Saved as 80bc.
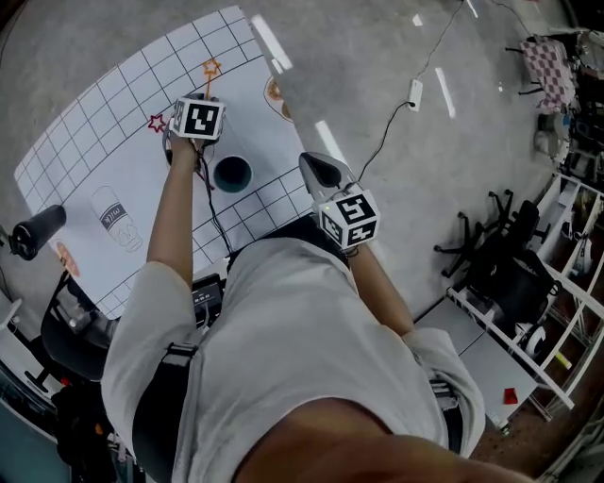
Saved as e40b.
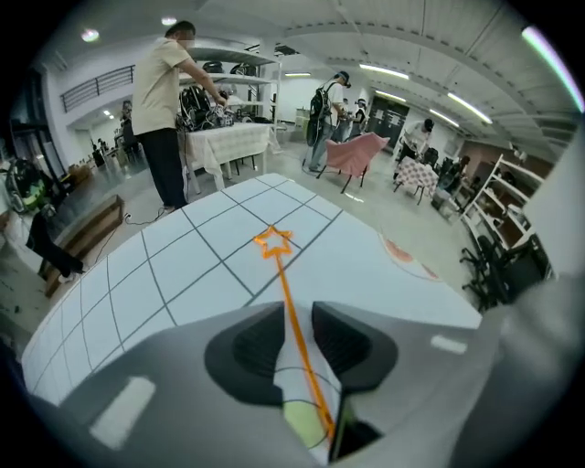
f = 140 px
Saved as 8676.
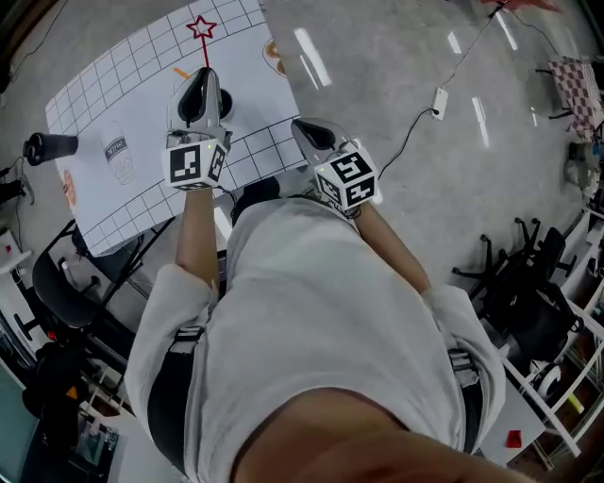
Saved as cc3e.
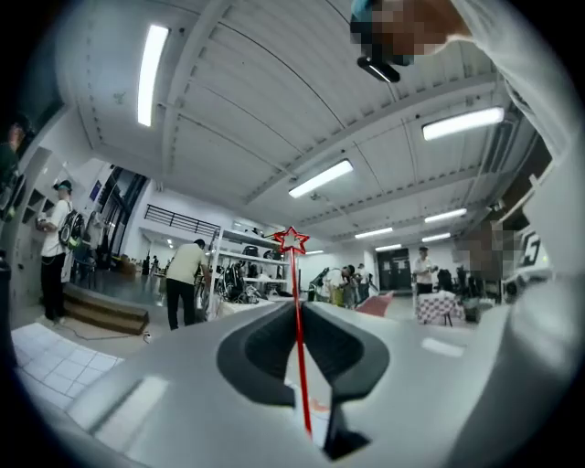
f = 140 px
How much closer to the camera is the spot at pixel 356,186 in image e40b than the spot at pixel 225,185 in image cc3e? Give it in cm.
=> 61.8
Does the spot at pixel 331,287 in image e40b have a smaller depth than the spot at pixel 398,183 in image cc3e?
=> Yes.
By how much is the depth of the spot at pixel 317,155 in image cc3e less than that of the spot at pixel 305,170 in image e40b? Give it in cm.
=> 44.7
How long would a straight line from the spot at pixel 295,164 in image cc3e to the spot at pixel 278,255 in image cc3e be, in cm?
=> 194.3
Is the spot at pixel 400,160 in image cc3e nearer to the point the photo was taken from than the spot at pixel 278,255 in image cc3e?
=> Yes.
